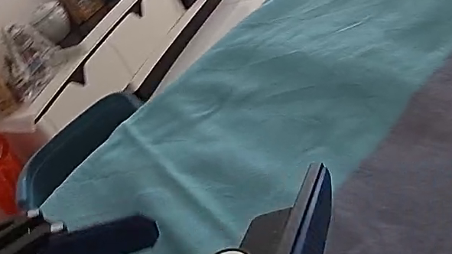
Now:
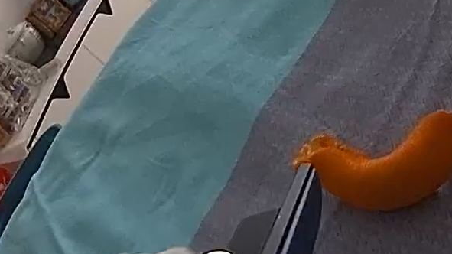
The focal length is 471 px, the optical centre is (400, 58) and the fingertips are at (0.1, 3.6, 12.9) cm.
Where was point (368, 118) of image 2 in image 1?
out of view
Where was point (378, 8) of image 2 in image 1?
out of view
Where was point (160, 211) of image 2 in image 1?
[309, 155]
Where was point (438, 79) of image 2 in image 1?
out of view
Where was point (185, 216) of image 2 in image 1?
[340, 158]
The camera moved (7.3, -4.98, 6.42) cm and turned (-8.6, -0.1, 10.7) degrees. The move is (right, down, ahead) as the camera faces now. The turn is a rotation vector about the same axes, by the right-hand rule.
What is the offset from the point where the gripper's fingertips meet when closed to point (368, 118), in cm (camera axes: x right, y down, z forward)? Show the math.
Same point in image 1: out of view, so can't triangulate
Depth ≈ 17.7 cm
Right of the camera = (x - centre x) · depth / focal length = (368 - 400) · 17.7 / 471 = -1.2 cm
Down from the camera = (y - centre y) · depth / focal length = (118 - 58) · 17.7 / 471 = 2.3 cm
From the fingertips = (right, down, depth) - fingertips = (-1.2, 2.3, 17.7) - (0.1, 3.6, 12.9) = (-1.3, -1.3, 4.8) cm
Between the fingers? no
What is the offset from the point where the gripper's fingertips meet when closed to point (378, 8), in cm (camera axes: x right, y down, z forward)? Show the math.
Same point in image 1: out of view, so can't triangulate
Depth ≈ 21.3 cm
Right of the camera = (x - centre x) · depth / focal length = (378 - 400) · 21.3 / 471 = -1.0 cm
Down from the camera = (y - centre y) · depth / focal length = (8 - 58) · 21.3 / 471 = -2.3 cm
From the fingertips = (right, down, depth) - fingertips = (-1.0, -2.3, 21.3) - (0.1, 3.6, 12.9) = (-1.1, -5.9, 8.4) cm
Between the fingers? no
